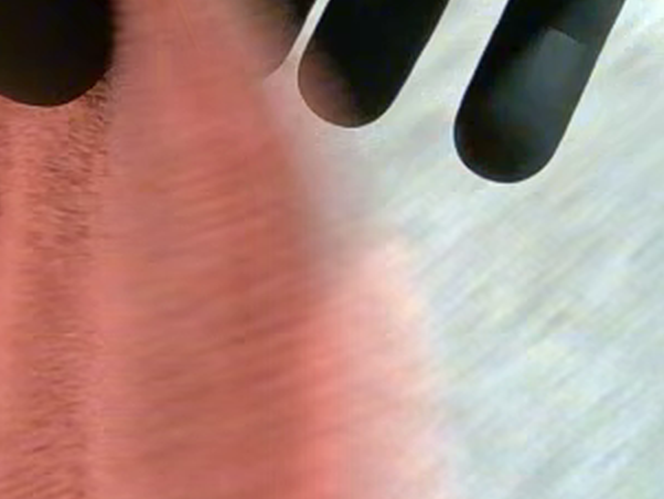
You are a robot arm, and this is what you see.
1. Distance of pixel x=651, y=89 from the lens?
~21.4 in
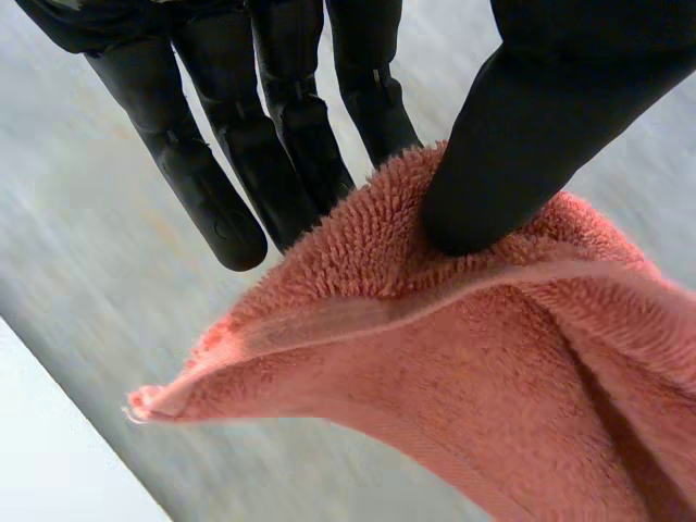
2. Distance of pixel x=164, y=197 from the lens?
~23.0 in
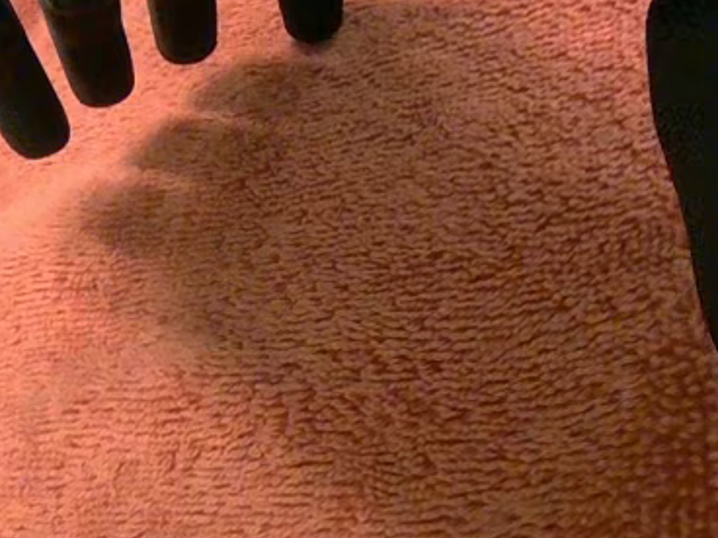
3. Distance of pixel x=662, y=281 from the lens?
~4.9 in
